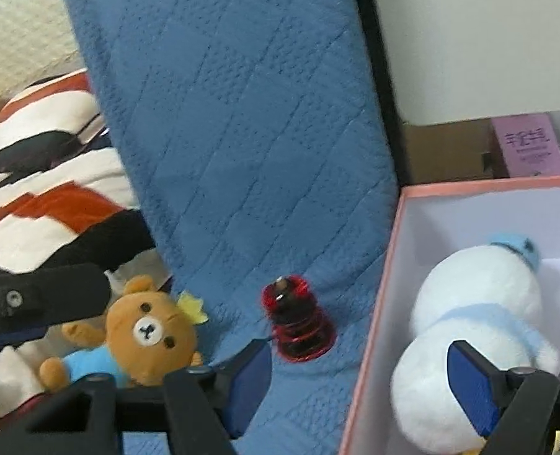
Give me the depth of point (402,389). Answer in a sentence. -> I'd estimate 29.1 cm.
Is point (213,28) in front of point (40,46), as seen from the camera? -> yep
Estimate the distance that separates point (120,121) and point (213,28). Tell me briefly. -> Close to 18.8 cm.
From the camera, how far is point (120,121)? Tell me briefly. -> Somewhere near 55.8 cm.
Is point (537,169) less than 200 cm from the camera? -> yep
